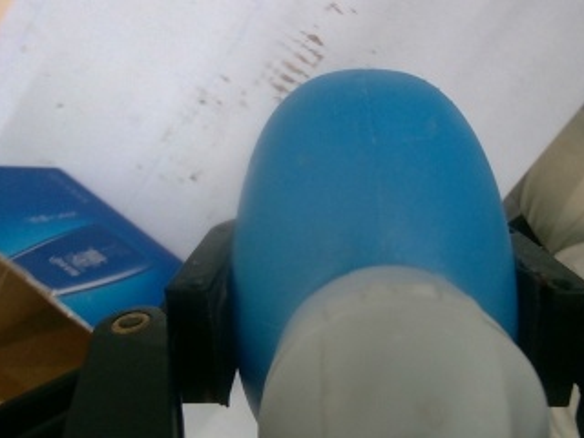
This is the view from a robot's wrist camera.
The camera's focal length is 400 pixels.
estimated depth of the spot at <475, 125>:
366 mm
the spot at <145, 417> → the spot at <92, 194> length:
420 mm
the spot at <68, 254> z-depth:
318 mm
